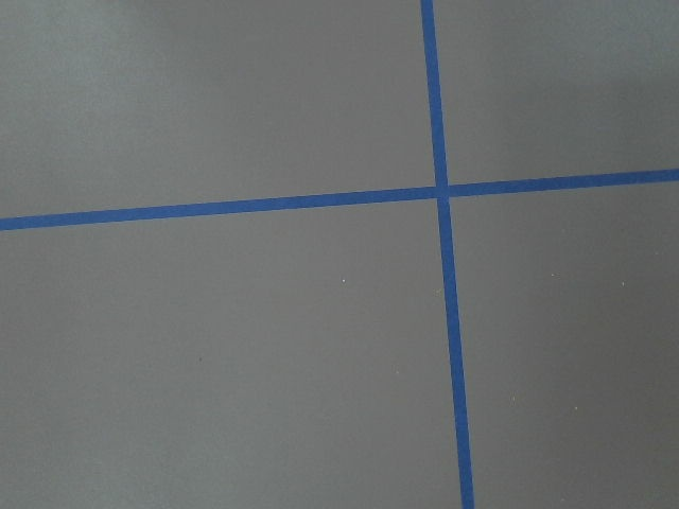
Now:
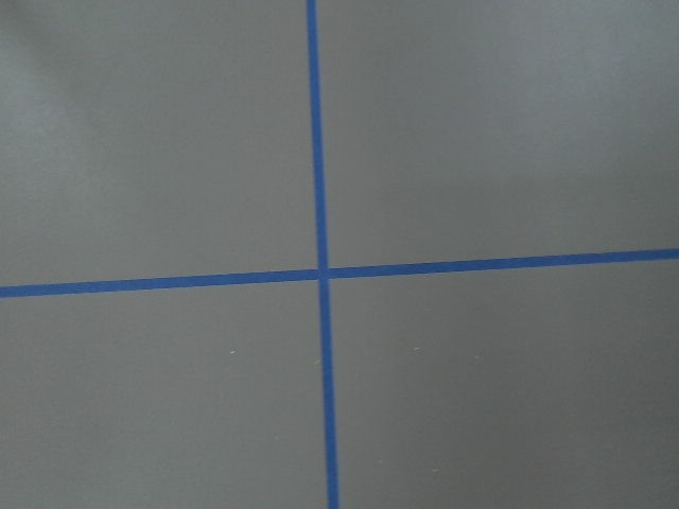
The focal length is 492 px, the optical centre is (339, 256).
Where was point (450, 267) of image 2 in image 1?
[590, 181]
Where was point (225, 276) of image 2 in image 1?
[331, 196]
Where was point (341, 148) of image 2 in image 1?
[460, 44]
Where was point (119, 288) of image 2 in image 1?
[214, 212]
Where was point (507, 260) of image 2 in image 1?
[657, 171]
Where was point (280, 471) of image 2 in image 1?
[400, 408]
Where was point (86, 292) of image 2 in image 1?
[178, 216]
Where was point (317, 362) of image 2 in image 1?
[438, 290]
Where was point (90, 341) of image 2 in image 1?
[187, 271]
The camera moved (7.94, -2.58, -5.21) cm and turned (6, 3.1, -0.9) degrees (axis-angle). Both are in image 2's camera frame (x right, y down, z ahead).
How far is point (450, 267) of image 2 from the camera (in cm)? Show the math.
In image 1: (590, 181)
Lens distortion: small
With the camera's turn undone = (590, 181) rotated by (-6, -3.1, 0.9) degrees = (556, 238)
Disparity in x = 556 − 450 = 106 px
Pixels from centre = 556 − 339 = 217 px
Depth = (focal length × move right − pixels from centre × move ahead) ÷ disparity = (492 × 7.94 − 217 × (-5.21)) ÷ 106 = (3906.48 − (-1130.57)) ÷ 106 = 5037.05 ÷ 106 = 47.5 cm
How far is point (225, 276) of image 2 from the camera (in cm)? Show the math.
In image 1: (331, 196)
Lens distortion: small
With the camera's turn undone = (331, 196) rotated by (-6, -3.1, 0.9) degrees = (305, 247)
Disparity in x = 305 − 225 = 80 px
Pixels from centre = 305 − 339 = -34 px
Depth = (focal length × move right − pixels from centre × move ahead) ÷ disparity = (492 × 7.94 − (-34) × (-5.21)) ÷ 80 = (3906.48 − 177.14) ÷ 80 = 3729.34 ÷ 80 = 46.6 cm
